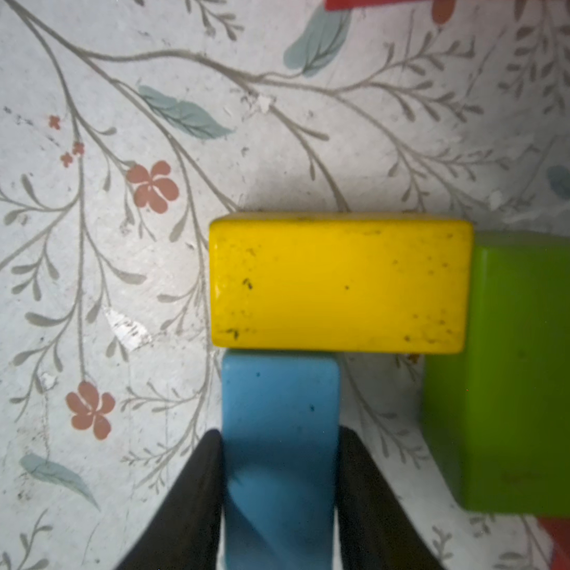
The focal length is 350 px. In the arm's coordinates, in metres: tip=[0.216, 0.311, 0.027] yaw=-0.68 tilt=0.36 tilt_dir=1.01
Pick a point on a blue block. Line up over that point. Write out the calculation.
Blue block: at (280, 400)
Where the gripper would land: (284, 451)
Gap right in the image ~ -0.001 m
Gap up in the image ~ 0.019 m
Image right, in the arm's axes = (cos(yaw), sin(yaw)) = (cos(-0.68), sin(-0.68)) = (0.778, -0.629)
Image up, in the arm's axes = (-sin(yaw), cos(yaw)) = (0.629, 0.778)
Move = gap right * image right + gap up * image up = -0.001 * (0.778, -0.629) + 0.019 * (0.629, 0.778) = (0.011, 0.015) m
Goal = tip + move = (0.216, 0.311) + (0.011, 0.015) = (0.227, 0.326) m
Length of the move = sqrt(0.011**2 + 0.015**2) = 0.019 m
Lined up to begin with (within 0.02 m)? 0.019 < 0.02, so yes
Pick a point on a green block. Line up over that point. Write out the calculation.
Green block: at (523, 378)
Where the gripper would land: (284, 451)
Gap right in the image ~ 0.053 m
Gap up in the image ~ 0.026 m
Image right, in the arm's axes = (cos(yaw), sin(yaw)) = (cos(-0.68), sin(-0.68)) = (0.778, -0.629)
Image up, in the arm's axes = (-sin(yaw), cos(yaw)) = (0.629, 0.778)
Move = gap right * image right + gap up * image up = 0.053 * (0.778, -0.629) + 0.026 * (0.629, 0.778) = (0.058, -0.013) m
Goal = tip + move = (0.216, 0.311) + (0.058, -0.013) = (0.274, 0.298) m
Length of the move = sqrt(0.058**2 + (-0.013)**2) = 0.059 m
Lined up to begin with (within 0.02 m)? 0.059 >= 0.02, so no
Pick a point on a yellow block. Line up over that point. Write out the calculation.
Yellow block: at (339, 283)
Where the gripper would land: (284, 451)
Gap right in the image ~ 0.013 m
Gap up in the image ~ 0.045 m
Image right, in the arm's axes = (cos(yaw), sin(yaw)) = (cos(-0.68), sin(-0.68)) = (0.778, -0.629)
Image up, in the arm's axes = (-sin(yaw), cos(yaw)) = (0.629, 0.778)
Move = gap right * image right + gap up * image up = 0.013 * (0.778, -0.629) + 0.045 * (0.629, 0.778) = (0.038, 0.027) m
Goal = tip + move = (0.216, 0.311) + (0.038, 0.027) = (0.254, 0.338) m
Length of the move = sqrt(0.038**2 + 0.027**2) = 0.047 m
Lined up to begin with (within 0.02 m)? 0.047 >= 0.02, so no
